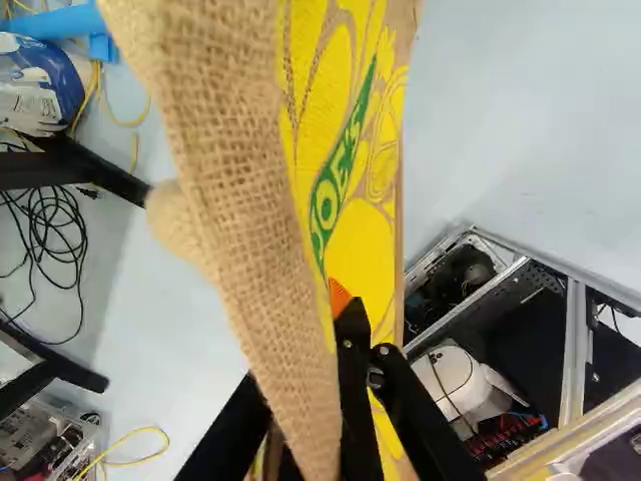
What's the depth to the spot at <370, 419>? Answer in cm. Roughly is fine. 9 cm.
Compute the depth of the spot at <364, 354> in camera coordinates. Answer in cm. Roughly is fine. 13 cm.
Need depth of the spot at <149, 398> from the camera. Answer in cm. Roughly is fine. 100 cm.
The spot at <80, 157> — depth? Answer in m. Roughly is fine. 0.63 m.
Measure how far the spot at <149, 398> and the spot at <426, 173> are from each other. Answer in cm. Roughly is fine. 137 cm.
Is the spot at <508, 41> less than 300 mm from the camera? No.
